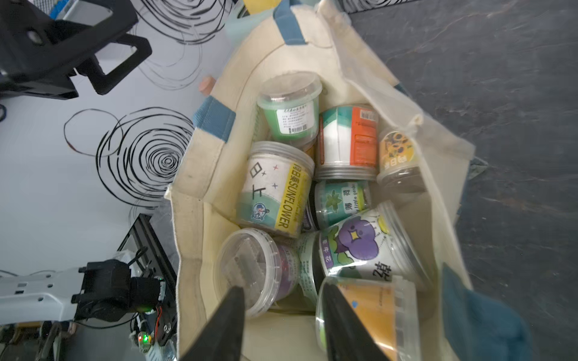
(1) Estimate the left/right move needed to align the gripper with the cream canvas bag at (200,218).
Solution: Left by 7.6cm.
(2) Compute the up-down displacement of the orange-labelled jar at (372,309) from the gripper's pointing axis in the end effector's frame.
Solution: Down by 4.9cm.
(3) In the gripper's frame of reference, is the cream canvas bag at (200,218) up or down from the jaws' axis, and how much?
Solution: Down by 2.4cm.
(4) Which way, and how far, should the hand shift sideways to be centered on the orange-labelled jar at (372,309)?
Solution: Right by 6.1cm.
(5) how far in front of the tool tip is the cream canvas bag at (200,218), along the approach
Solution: 8.6cm.
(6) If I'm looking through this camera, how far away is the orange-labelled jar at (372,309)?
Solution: 13.9cm.
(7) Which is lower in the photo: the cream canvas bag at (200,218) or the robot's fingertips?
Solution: The robot's fingertips.
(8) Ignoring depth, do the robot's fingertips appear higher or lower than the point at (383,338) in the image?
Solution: Higher.
